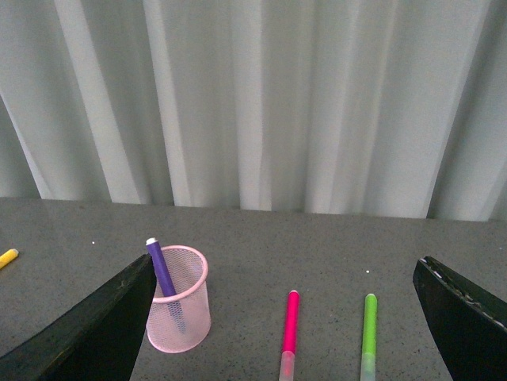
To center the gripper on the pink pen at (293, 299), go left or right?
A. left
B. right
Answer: B. right
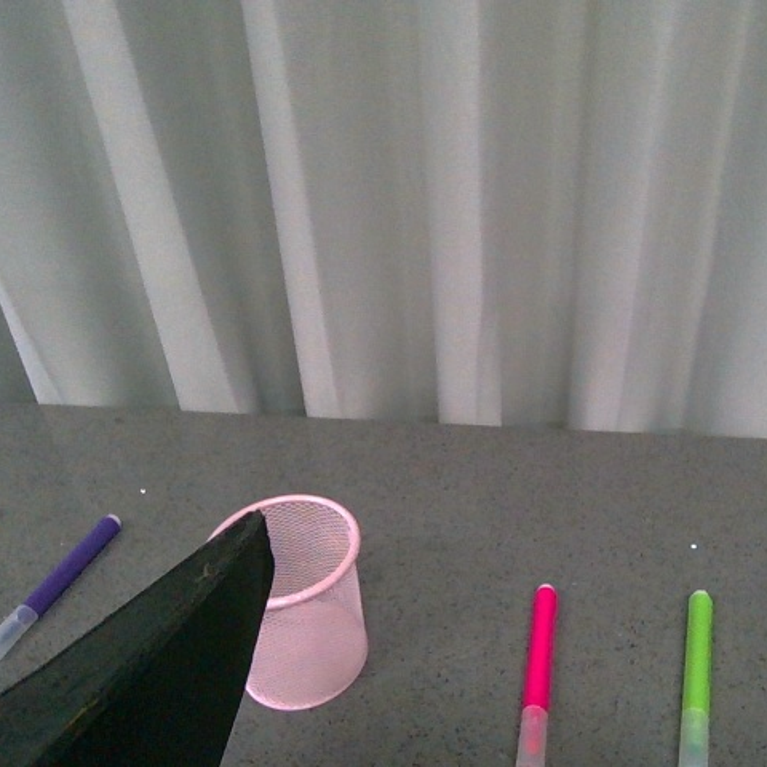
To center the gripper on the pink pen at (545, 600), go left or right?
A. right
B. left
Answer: A. right
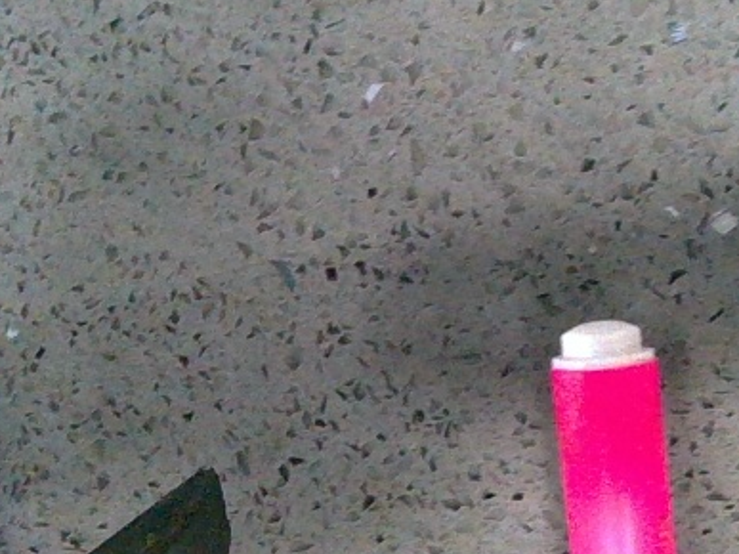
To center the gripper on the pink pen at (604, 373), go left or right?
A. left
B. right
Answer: B. right
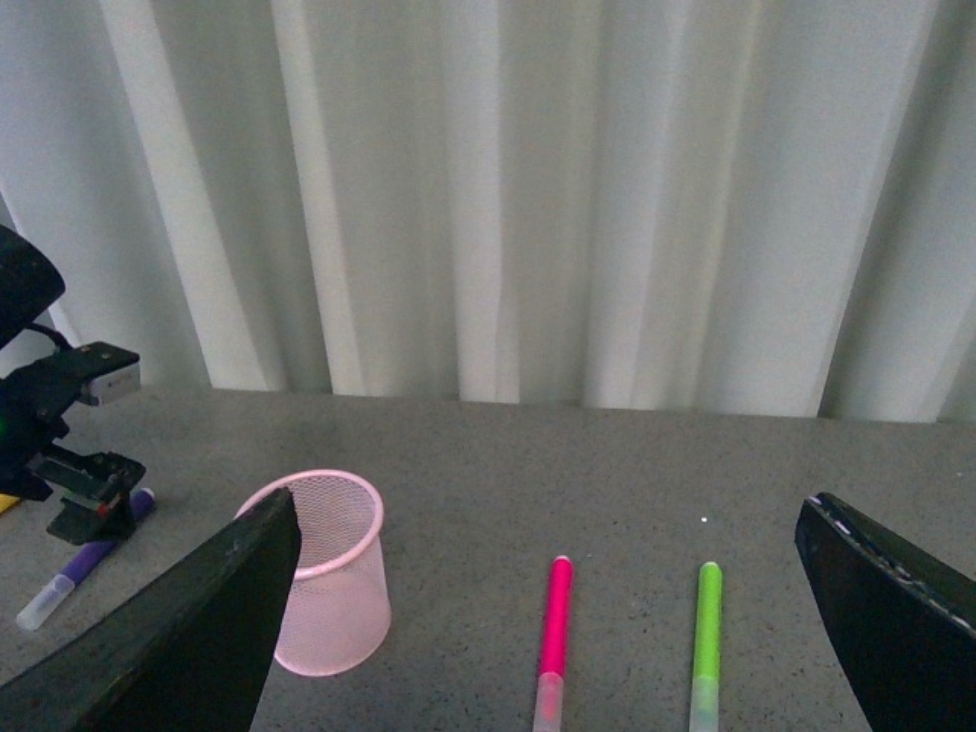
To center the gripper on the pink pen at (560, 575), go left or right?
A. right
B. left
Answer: A. right
